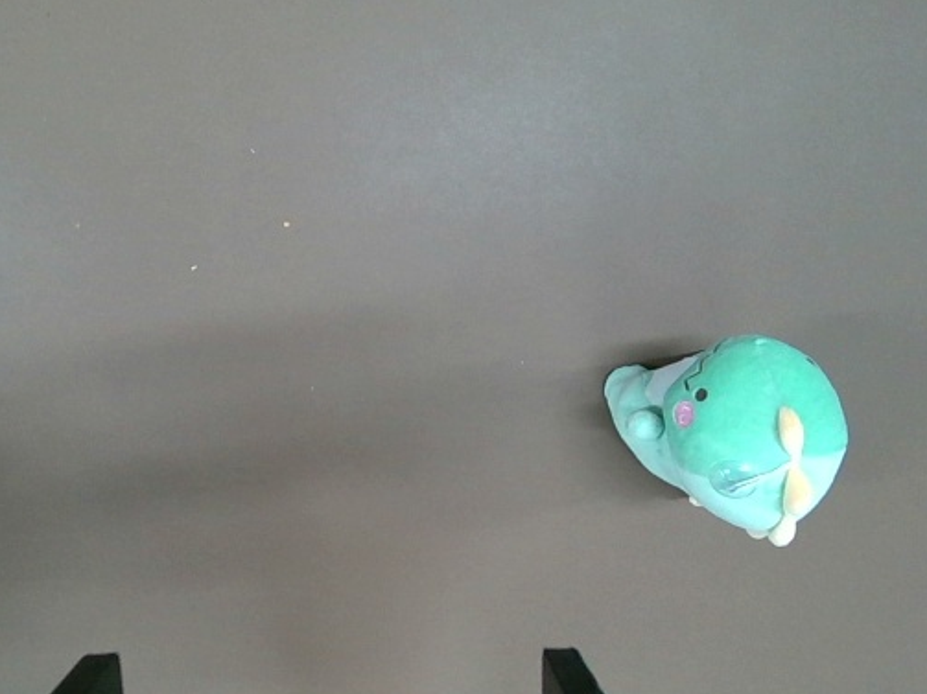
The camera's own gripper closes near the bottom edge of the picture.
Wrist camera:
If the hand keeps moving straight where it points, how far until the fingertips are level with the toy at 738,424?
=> The toy at 738,424 is 10.0 inches ahead.
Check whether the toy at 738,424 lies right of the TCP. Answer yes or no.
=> yes
